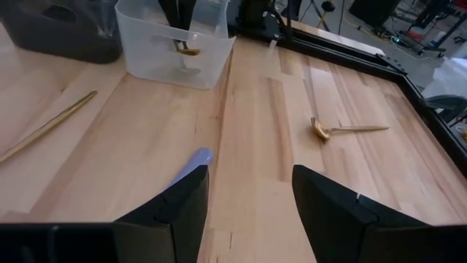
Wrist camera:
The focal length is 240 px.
the gold spoon at (323, 132) left/right from fingers:
11 centimetres to the right
fingertips to the lavender handle at (201, 158):
15 centimetres
depth reading for the gold spoon at (323, 132):
32 centimetres
